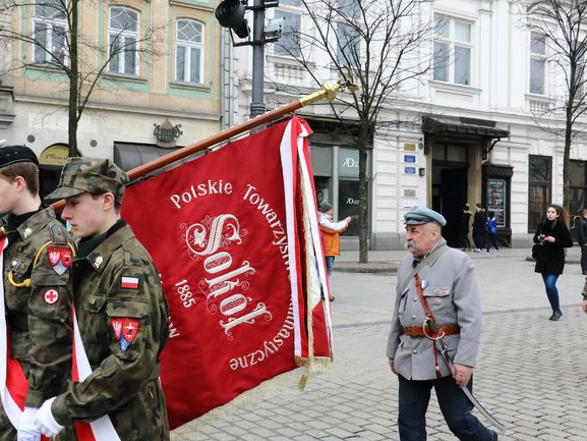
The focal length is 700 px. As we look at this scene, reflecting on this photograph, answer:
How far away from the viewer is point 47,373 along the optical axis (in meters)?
2.78

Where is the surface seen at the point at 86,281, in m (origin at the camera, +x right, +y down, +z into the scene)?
(-0.78, 0.23, 2.64)

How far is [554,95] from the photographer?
31.0 meters

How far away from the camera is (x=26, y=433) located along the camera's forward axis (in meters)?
2.74

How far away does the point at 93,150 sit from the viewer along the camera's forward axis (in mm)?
20250

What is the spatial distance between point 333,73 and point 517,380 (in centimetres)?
1895

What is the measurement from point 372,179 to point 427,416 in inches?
797

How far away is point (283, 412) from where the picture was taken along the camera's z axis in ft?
19.4

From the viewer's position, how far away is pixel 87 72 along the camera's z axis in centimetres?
1908

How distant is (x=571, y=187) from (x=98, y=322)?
32286 millimetres

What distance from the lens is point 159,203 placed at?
347cm

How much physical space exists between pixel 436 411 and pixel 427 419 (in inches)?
9.7

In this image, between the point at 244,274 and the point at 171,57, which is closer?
the point at 244,274

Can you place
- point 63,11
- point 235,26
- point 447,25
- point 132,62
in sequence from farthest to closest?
point 447,25, point 132,62, point 63,11, point 235,26

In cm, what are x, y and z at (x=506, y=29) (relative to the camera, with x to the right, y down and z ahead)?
(888, -799, 2935)

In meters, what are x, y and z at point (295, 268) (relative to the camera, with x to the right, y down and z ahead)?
(0.01, 0.25, 3.60)

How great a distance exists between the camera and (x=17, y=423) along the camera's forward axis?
2.99 metres

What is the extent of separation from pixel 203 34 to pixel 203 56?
0.73 m

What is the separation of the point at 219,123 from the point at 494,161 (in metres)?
12.6

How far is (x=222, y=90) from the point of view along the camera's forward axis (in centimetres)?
2284

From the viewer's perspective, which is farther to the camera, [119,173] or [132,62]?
[132,62]

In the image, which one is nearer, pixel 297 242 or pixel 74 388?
pixel 74 388

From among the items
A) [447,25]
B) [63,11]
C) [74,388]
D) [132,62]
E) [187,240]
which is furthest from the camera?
[447,25]
